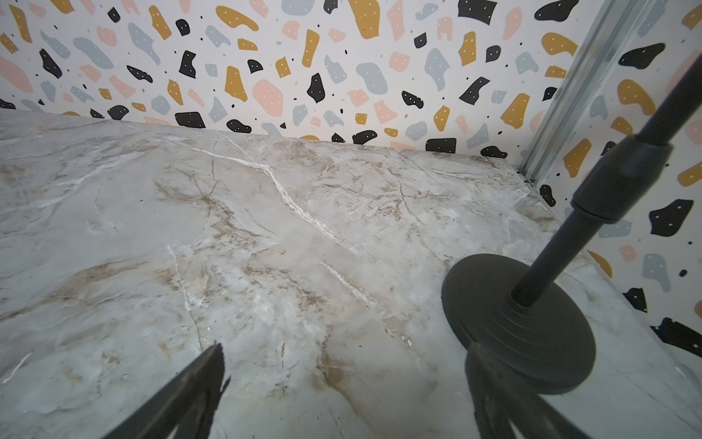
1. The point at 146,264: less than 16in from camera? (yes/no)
yes
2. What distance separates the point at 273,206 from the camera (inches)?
12.2in
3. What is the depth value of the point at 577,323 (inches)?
7.7in
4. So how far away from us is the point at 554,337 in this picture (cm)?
18.6cm
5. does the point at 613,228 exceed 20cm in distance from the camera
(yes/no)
yes
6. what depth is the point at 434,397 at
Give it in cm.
16.8cm
